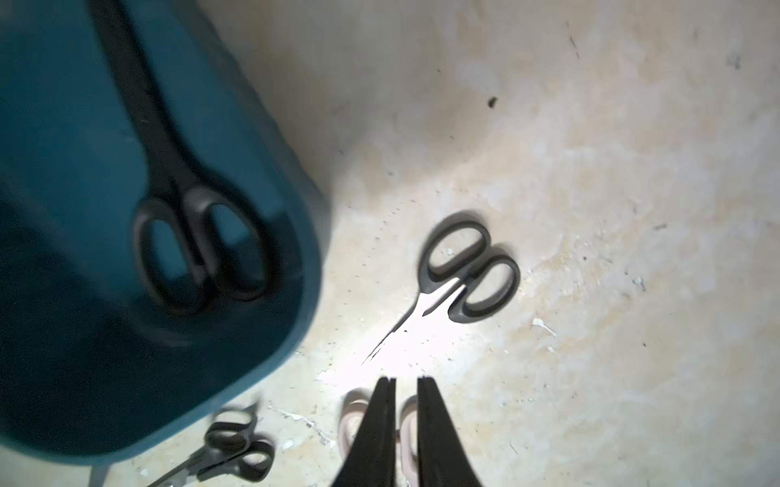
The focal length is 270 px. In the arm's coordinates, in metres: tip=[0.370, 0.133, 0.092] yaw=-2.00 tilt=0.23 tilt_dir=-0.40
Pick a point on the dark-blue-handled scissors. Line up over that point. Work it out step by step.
Dark-blue-handled scissors: pixel (180, 201)
Spot straight below the gripper: (403, 295)
Error right in the image ~ -0.122 m
Error up in the image ~ 0.056 m
Image right, in the arm's axes = (cos(yaw), sin(yaw)) = (cos(-2.00), sin(-2.00)) = (-0.416, -0.909)
Image up, in the arm's axes = (-sin(yaw), cos(yaw)) = (0.909, -0.416)
Move = error right * image right + error up * image up = -0.122 * (-0.416, -0.909) + 0.056 * (0.909, -0.416) = (0.102, 0.088) m
Target = tip + move = (0.370, 0.133) + (0.102, 0.088) = (0.472, 0.221) m
Length of the move = sqrt(0.102**2 + 0.088**2) = 0.135 m
Lined up to begin with (within 0.02 m)? 0.135 >= 0.02, so no
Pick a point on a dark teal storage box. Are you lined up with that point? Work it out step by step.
Dark teal storage box: pixel (115, 372)
Spot straight below the gripper: (403, 295)
Error right in the image ~ -0.147 m
Error up in the image ~ -0.022 m
Image right, in the arm's axes = (cos(yaw), sin(yaw)) = (cos(-2.00), sin(-2.00)) = (-0.416, -0.909)
Image up, in the arm's axes = (-sin(yaw), cos(yaw)) = (0.909, -0.416)
Move = error right * image right + error up * image up = -0.147 * (-0.416, -0.909) + (-0.022) * (0.909, -0.416) = (0.041, 0.143) m
Target = tip + move = (0.370, 0.133) + (0.041, 0.143) = (0.411, 0.276) m
Length of the move = sqrt(0.041**2 + 0.143**2) = 0.149 m
Lined up (within 0.02 m)? 0.149 >= 0.02, so no
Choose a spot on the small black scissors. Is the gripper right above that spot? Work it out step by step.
Small black scissors: pixel (237, 453)
Spot straight below the gripper: (403, 295)
Error right in the image ~ -0.116 m
Error up in the image ~ -0.110 m
Image right, in the arm's axes = (cos(yaw), sin(yaw)) = (cos(-2.00), sin(-2.00)) = (-0.416, -0.909)
Image up, in the arm's axes = (-sin(yaw), cos(yaw)) = (0.909, -0.416)
Move = error right * image right + error up * image up = -0.116 * (-0.416, -0.909) + (-0.110) * (0.909, -0.416) = (-0.052, 0.151) m
Target = tip + move = (0.370, 0.133) + (-0.052, 0.151) = (0.318, 0.284) m
Length of the move = sqrt((-0.052)**2 + 0.151**2) = 0.160 m
Lined up (within 0.02 m)? 0.160 >= 0.02, so no
